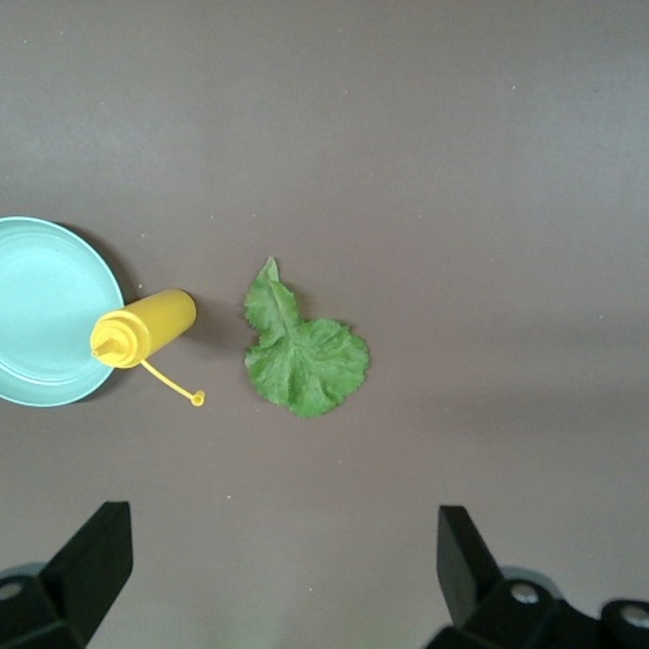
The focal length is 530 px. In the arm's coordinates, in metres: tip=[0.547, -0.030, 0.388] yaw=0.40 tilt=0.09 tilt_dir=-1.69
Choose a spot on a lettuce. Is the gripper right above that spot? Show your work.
Lettuce: pixel (300, 356)
Going straight down, the gripper lands at: (325, 313)
Gap right in the picture ≈ -0.026 m
Gap up in the picture ≈ -0.044 m
Picture right, in the arm's axes = (cos(yaw), sin(yaw)) = (cos(0.40), sin(0.40)) = (0.921, 0.389)
Picture up, in the arm's axes = (-sin(yaw), cos(yaw)) = (-0.389, 0.921)
Move = gap right × picture right + gap up × picture up = -0.026 × (0.921, 0.389) + (-0.044) × (-0.389, 0.921) = (-0.007, -0.051) m
Target = tip + move = (0.547, -0.030) + (-0.007, -0.051) = (0.540, -0.081) m
Length of the move = √((-0.007)² + (-0.051)²) = 0.051 m
Lined up (within 0.02 m)? 0.051 ≥ 0.02, so no
